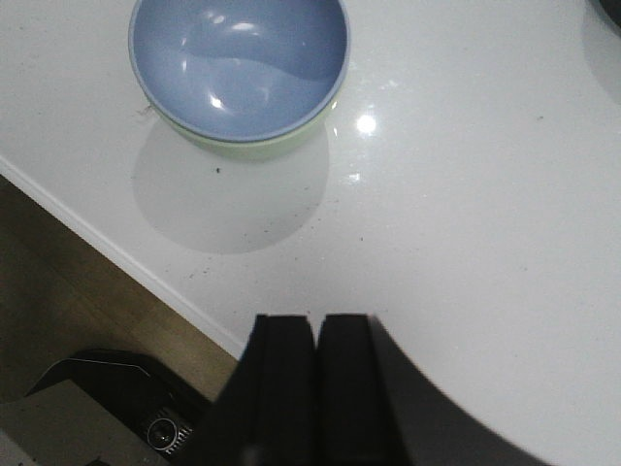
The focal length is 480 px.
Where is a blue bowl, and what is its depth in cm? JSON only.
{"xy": [234, 70], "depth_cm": 35.8}
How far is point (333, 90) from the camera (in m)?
0.29
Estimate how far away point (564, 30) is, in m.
0.40
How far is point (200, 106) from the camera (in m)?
0.34
